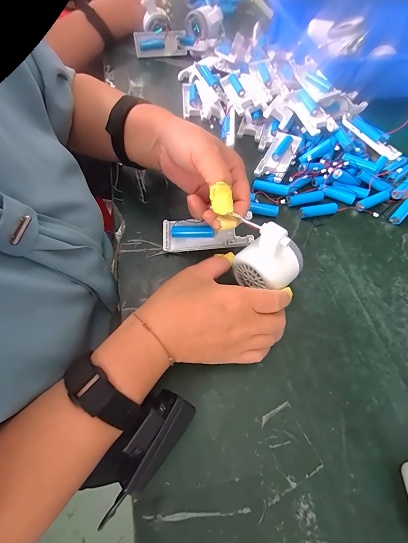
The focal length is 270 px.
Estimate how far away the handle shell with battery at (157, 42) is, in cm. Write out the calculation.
Edge pixels: (135, 50), (187, 47)
Physical size ≈ 11.0 cm
Size in the image = √((187 − 135)² + (50 − 47)²) = 52 px
Depth = focal length × physical size / size in the image = 270 × 11.0 / 52 = 57.1 cm
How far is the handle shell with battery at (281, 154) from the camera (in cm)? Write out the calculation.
Edge pixels: (284, 133), (259, 177)
Physical size ≈ 7.6 cm
Size in the image = √((284 − 259)² + (177 − 133)²) = 51 px
Depth = focal length × physical size / size in the image = 270 × 7.6 / 51 = 40.2 cm
